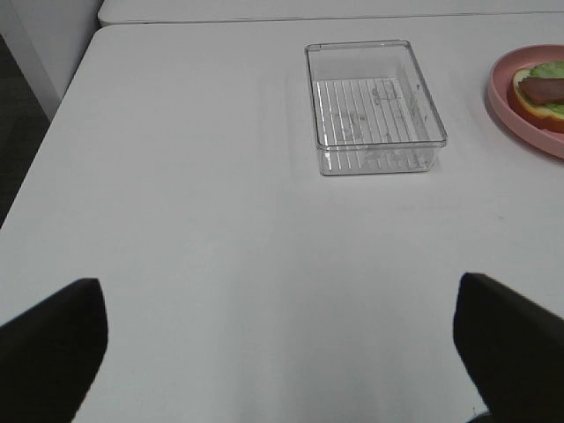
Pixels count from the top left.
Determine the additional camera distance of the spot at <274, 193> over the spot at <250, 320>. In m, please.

0.091 m, approximately.

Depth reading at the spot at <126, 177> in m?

Roughly 0.482 m.

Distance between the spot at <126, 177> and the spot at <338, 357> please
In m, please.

roughly 0.294 m

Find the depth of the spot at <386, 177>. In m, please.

About 0.476 m from the camera.

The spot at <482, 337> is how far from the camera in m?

0.108 m, roughly.

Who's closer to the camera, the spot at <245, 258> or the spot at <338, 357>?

Should be the spot at <338, 357>.

